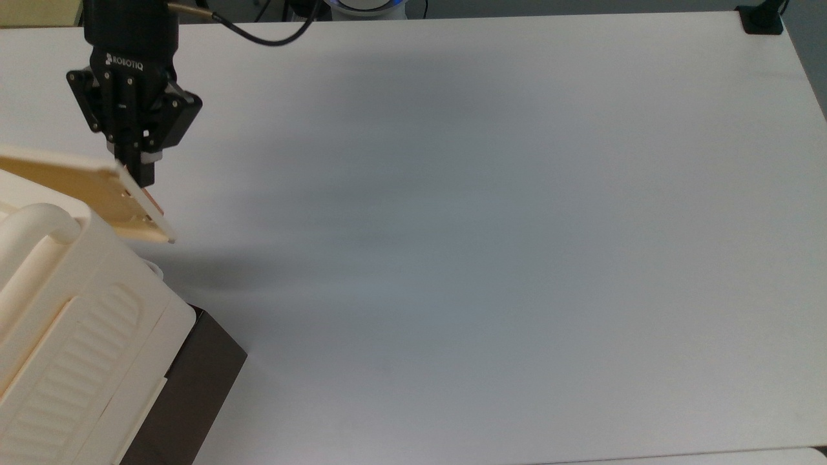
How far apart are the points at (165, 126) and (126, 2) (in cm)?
10.3
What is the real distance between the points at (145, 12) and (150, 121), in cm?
9.8
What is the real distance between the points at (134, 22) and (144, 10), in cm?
1.3
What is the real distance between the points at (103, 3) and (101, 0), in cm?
0.2
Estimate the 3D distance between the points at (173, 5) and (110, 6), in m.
0.050
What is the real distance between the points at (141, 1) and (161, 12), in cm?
1.8
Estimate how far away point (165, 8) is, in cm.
48.9
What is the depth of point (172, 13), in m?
0.494
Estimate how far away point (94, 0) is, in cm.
46.2
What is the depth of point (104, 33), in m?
0.470
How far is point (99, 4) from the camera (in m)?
0.462
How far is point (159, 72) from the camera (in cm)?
49.6
